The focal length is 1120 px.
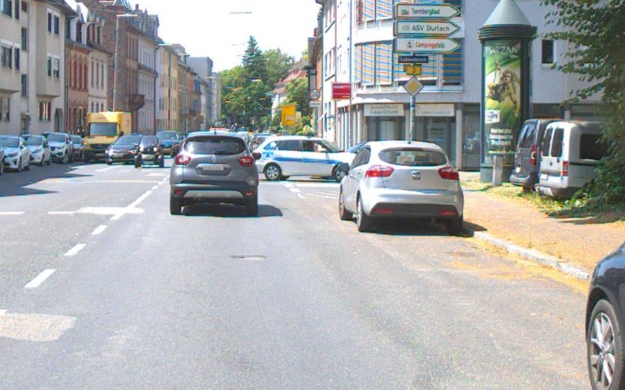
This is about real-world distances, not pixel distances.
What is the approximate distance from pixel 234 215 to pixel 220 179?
0.94 m

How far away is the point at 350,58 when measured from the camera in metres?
53.3

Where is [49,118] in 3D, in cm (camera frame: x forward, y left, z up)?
(7534, 1788, 496)

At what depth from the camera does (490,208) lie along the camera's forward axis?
23.0 meters

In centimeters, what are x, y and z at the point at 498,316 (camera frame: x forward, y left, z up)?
(999, -163, -101)

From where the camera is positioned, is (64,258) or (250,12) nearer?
(64,258)

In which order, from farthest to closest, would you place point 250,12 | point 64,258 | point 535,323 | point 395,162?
point 250,12 → point 395,162 → point 64,258 → point 535,323

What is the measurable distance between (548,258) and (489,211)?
7.98 meters

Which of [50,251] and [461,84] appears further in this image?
[461,84]

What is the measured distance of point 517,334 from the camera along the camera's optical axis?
9063 millimetres

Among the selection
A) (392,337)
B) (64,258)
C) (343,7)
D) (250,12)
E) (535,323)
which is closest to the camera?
(392,337)

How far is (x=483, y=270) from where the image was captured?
44.1ft

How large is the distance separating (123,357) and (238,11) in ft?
200

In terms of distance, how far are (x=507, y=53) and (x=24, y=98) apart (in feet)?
140

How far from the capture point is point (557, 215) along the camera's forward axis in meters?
20.7

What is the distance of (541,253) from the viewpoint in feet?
48.4

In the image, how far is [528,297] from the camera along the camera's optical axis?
1118 centimetres

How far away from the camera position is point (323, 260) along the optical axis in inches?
558

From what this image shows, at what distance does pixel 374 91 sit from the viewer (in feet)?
163

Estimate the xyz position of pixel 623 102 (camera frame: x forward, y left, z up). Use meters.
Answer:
(21.19, -5.79, 1.65)

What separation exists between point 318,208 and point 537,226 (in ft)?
22.0

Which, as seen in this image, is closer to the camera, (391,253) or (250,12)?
(391,253)

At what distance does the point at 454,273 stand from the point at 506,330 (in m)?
3.86
